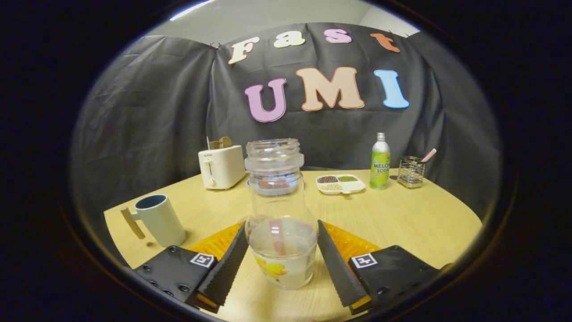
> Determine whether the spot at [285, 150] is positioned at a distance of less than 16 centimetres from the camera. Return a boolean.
True
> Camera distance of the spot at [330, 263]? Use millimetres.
82
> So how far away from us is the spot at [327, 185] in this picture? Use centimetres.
44.9
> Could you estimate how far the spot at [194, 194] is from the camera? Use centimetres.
46.6
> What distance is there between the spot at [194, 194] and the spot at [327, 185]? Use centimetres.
48.4
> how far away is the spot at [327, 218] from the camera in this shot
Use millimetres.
294
